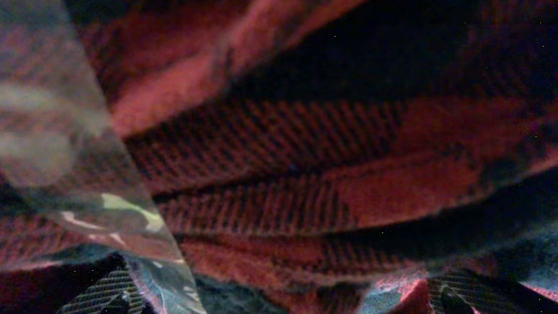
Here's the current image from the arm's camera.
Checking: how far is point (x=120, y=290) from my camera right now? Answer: It's 8.4 cm away.
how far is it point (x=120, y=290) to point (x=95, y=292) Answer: About 1.1 cm.
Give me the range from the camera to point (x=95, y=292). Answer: Roughly 7.4 cm from the viewpoint.
